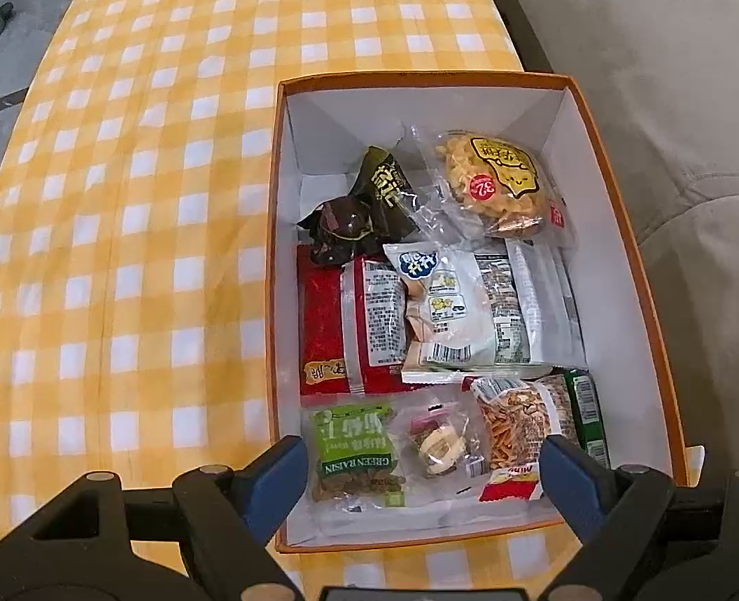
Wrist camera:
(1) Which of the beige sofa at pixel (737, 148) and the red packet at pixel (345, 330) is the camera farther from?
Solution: beige sofa
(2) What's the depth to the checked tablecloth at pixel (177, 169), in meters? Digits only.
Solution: 0.451
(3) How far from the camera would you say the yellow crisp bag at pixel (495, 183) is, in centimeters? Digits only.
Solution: 35.5
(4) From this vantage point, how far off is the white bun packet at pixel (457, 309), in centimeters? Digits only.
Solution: 34.9
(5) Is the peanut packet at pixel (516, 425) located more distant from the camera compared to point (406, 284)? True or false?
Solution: false
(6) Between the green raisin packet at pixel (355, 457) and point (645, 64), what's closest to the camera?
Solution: green raisin packet at pixel (355, 457)
